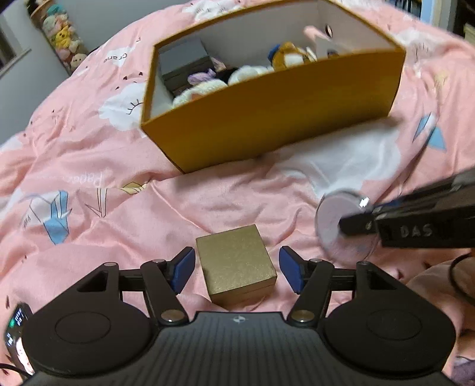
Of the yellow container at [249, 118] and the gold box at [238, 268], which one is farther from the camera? yellow container
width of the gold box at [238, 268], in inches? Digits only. 2.3
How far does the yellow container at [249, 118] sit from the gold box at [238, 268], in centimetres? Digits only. 14.5
